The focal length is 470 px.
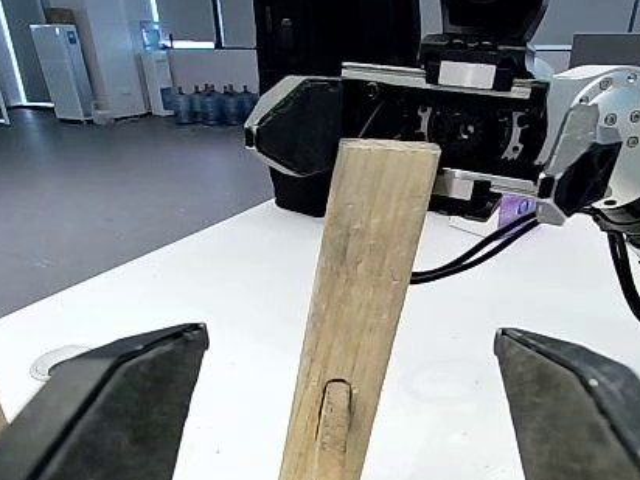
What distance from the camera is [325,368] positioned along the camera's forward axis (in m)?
0.16

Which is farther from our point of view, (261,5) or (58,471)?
(261,5)

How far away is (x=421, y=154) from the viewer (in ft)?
0.48

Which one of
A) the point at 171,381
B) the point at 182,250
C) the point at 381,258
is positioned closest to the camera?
the point at 171,381

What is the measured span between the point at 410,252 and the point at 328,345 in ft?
0.14

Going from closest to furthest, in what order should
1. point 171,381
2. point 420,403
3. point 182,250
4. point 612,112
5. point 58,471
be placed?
point 58,471, point 171,381, point 612,112, point 420,403, point 182,250

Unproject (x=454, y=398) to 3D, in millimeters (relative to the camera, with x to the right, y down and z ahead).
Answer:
(114, 134, 377)

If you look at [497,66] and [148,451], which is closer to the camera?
[148,451]

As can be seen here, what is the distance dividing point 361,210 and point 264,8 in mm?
719

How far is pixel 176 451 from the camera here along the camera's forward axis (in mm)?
88

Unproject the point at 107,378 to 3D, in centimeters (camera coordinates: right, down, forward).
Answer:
(-2.9, 1.9, 6.6)

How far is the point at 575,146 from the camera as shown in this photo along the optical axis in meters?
0.18

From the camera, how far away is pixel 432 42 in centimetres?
20.9

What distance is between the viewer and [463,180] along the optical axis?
0.20 metres

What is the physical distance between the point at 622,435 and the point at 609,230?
262 millimetres

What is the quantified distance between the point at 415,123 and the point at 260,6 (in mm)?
666

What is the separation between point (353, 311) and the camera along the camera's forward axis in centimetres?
15.5

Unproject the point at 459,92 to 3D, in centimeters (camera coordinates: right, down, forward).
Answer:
(5.6, -5.8, 19.7)

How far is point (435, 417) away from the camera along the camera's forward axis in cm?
35.9

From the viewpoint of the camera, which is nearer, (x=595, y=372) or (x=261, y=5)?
(x=595, y=372)

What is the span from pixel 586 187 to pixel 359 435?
137mm

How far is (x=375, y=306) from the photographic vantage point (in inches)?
6.05

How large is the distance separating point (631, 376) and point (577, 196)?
151mm
